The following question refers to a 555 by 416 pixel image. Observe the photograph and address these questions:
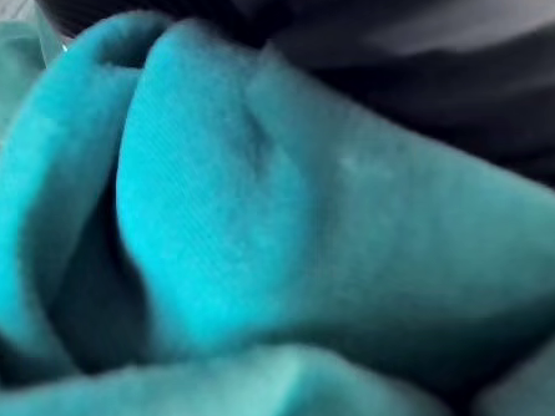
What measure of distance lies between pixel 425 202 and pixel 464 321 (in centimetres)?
1.8

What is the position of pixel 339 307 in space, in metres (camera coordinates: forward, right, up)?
(0.056, 0.009, -0.015)

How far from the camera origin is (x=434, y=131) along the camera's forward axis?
66mm

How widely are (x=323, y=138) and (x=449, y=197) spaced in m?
0.02

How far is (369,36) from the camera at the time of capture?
2.23 inches

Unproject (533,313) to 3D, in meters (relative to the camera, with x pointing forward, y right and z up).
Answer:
(0.056, 0.037, -0.015)

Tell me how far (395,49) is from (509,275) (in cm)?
3.7

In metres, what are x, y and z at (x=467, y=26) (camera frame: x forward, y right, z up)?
(0.053, 0.026, 0.025)

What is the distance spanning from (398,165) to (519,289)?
0.02 metres

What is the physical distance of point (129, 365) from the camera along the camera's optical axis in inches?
2.43

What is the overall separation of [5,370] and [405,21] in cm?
8.0

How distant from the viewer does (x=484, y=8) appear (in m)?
0.05

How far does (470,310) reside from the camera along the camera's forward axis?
57mm

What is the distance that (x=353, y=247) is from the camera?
0.06 metres

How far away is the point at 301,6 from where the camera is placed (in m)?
0.06

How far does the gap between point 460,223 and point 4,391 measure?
0.230ft

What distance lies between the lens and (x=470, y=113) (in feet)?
0.20

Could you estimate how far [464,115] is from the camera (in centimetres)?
6.2
